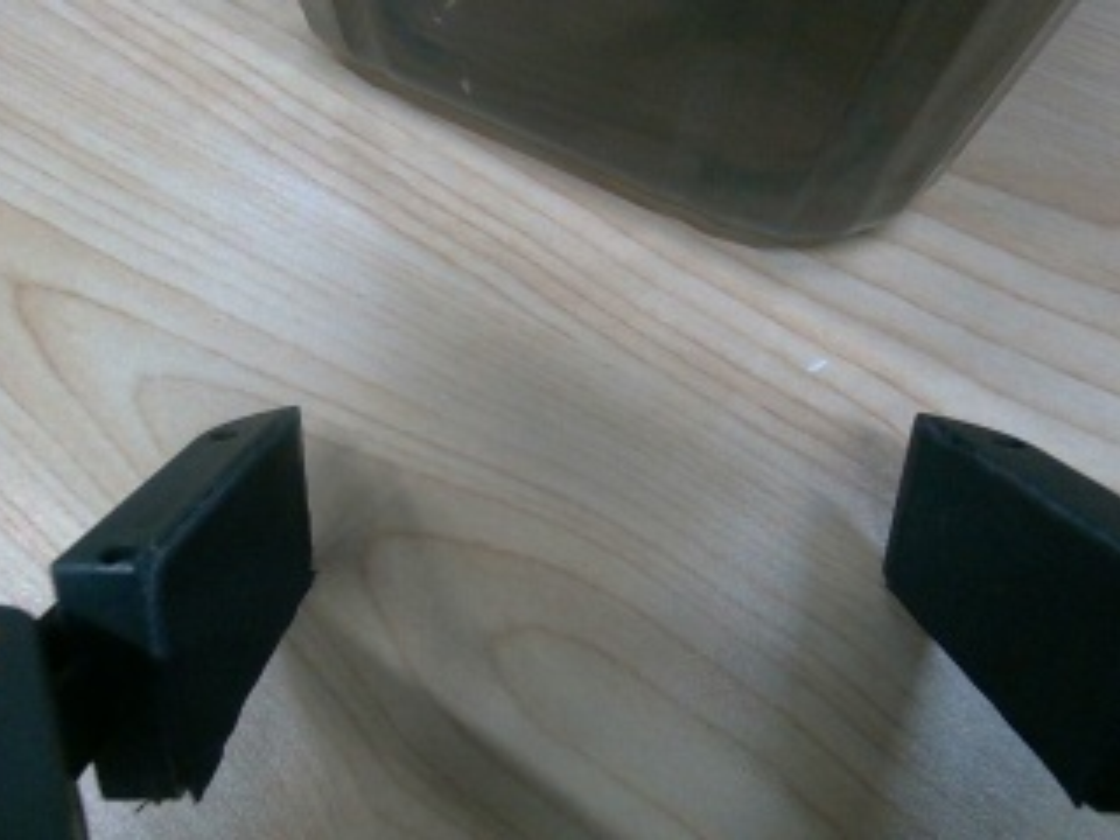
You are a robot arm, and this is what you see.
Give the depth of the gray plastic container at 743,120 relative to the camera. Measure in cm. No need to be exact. Maybe 11 cm.
